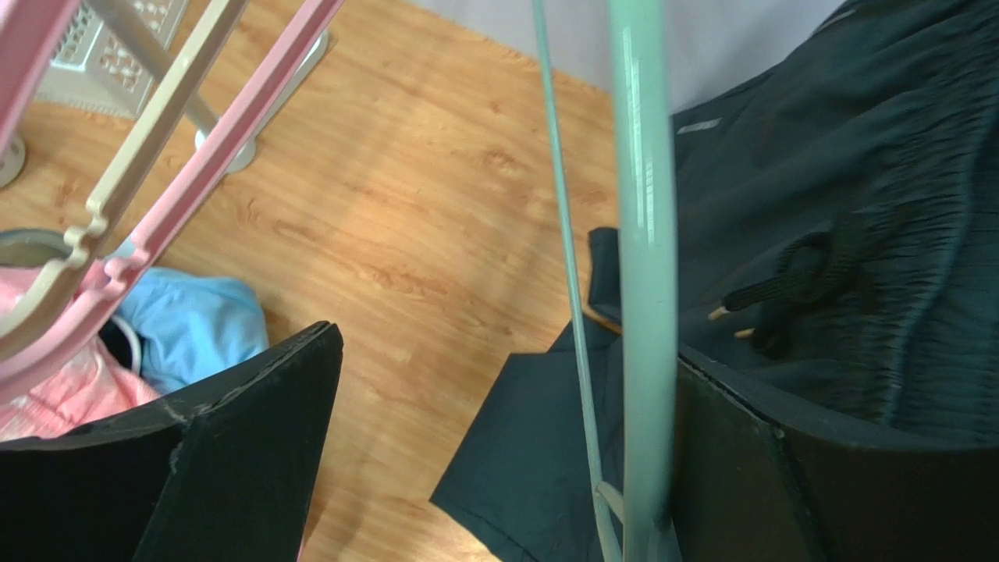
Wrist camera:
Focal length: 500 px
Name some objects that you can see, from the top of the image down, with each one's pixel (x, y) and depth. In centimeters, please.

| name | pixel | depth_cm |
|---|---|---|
| white plastic basket | [89, 69] | 51.3 |
| light blue cloth | [192, 329] | 43.8 |
| pink cloth | [92, 386] | 37.9 |

